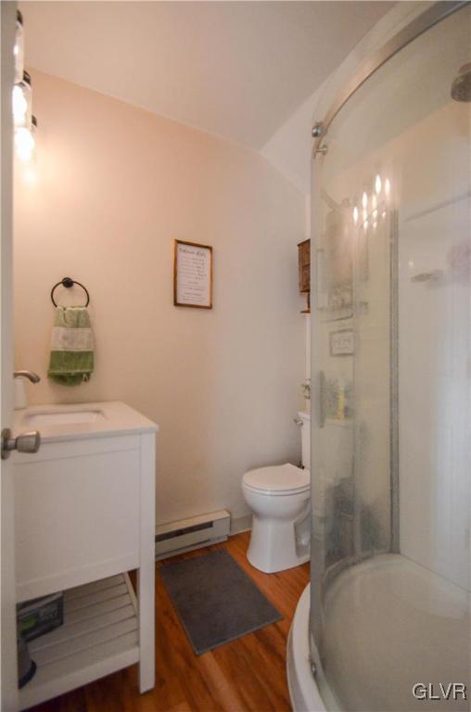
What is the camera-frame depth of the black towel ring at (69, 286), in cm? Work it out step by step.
Opposite edges: (49, 294), (89, 294)
Real size across the line of sight ≈ 19.4 cm
Apparent size = 89 - 49 = 40 px
Focal length ≈ 300 px
Depth = focal length * real size / apparent size = 300 * 19.4 / 40 = 145.5 cm
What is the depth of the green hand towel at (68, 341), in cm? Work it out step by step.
Opposite edges: (78, 306), (70, 386)
Real size across the line of sight ≈ 37.6 cm
Apparent size = sqrt((78 - 70)^2 + (386 - 306)^2) = 80 px
Depth = focal length * real size / apparent size = 300 * 37.6 / 80 = 141.0 cm
